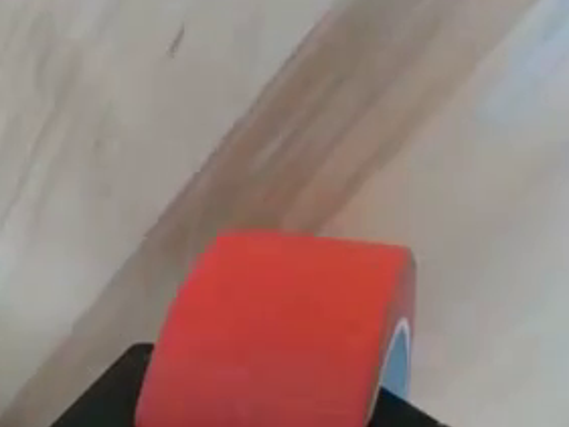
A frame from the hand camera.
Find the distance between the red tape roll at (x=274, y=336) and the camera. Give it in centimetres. ~7.6 cm
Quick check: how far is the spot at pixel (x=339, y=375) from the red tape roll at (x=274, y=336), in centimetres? ~0.8 cm
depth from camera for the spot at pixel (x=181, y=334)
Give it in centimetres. ~7.5 cm
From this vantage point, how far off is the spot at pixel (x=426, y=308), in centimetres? ~13.3 cm
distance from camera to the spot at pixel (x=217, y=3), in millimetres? ~112 mm
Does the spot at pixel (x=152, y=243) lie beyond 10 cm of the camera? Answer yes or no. yes
